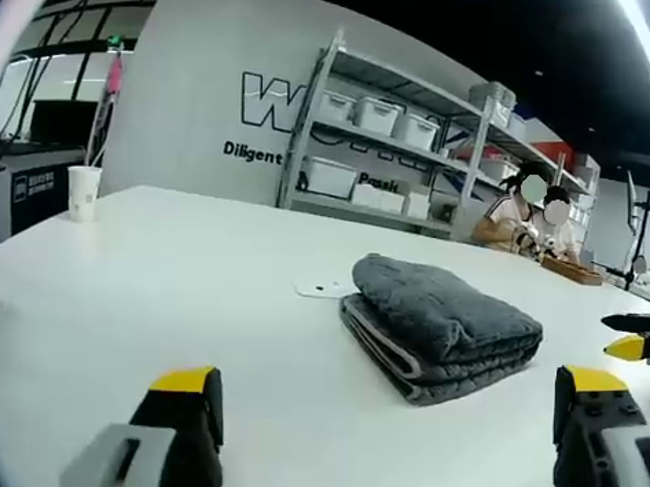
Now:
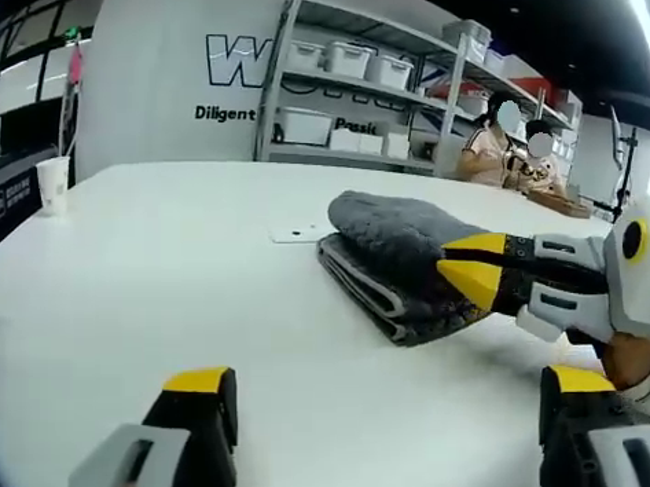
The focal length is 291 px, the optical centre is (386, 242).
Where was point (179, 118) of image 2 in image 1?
[208, 151]
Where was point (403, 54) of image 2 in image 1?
[430, 114]
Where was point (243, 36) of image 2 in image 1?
[278, 79]
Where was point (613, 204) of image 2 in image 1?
[626, 270]
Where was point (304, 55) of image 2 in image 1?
[335, 107]
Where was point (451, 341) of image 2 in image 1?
[463, 404]
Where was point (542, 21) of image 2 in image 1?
[564, 84]
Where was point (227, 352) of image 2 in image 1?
[251, 394]
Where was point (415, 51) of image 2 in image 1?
[442, 112]
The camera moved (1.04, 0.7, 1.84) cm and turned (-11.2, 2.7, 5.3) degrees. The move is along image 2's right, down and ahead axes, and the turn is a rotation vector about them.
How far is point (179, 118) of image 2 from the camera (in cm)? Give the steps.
Match in image 1: (208, 151)
Lens distortion: too large to triangulate
Estimated depth ≈ 176.6 cm
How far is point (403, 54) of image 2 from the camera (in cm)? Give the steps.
Match in image 1: (430, 114)
Lens distortion: too large to triangulate
Estimated depth ≈ 256.7 cm
